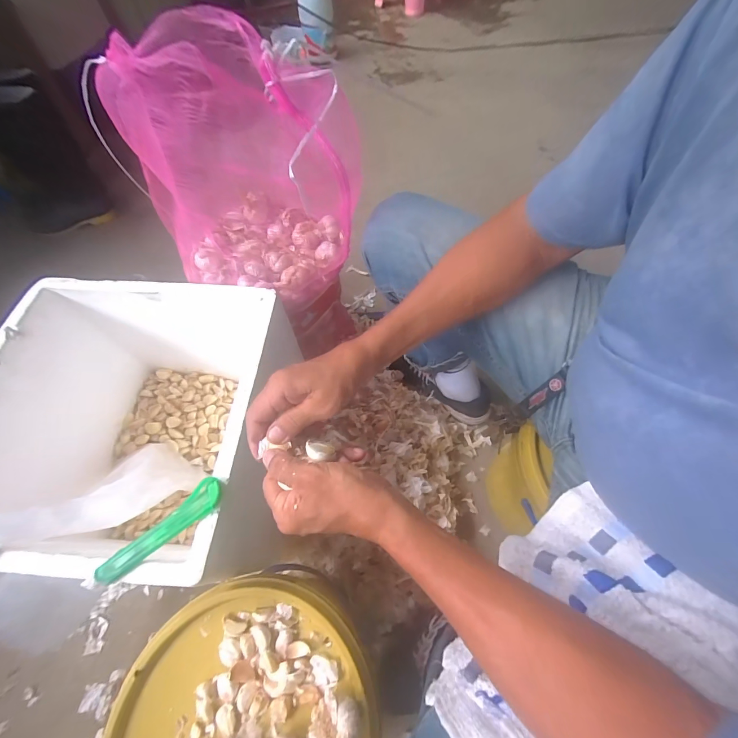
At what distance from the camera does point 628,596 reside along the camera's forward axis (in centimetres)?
27.0

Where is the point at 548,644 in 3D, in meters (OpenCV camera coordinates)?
(0.115, 0.176, 0.221)

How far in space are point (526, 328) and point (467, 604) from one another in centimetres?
30.4

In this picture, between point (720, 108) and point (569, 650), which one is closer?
point (720, 108)

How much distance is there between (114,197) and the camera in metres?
1.248

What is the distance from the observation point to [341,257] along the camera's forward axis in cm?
57.1

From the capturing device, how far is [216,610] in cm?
41.3

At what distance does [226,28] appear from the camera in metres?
0.398

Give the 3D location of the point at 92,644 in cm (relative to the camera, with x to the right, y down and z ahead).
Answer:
(-51.0, 50.7, 64.9)

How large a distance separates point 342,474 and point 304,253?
434mm

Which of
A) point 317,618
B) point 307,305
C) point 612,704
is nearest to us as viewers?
point 612,704

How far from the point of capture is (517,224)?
1.157 ft

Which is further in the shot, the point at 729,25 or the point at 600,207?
the point at 600,207

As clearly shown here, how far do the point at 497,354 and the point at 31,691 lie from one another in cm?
98.2

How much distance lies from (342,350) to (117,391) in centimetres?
62.2

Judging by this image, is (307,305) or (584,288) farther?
(307,305)

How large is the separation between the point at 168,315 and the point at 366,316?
1.672ft

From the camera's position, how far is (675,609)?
0.264 meters

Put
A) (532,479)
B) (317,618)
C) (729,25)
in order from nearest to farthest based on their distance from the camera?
(729,25)
(317,618)
(532,479)

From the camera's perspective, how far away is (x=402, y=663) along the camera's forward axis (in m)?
0.609

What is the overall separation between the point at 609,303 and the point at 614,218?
7.6 cm

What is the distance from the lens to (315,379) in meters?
0.327

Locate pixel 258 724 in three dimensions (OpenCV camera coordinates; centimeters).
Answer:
(-11.8, 37.8, 37.3)
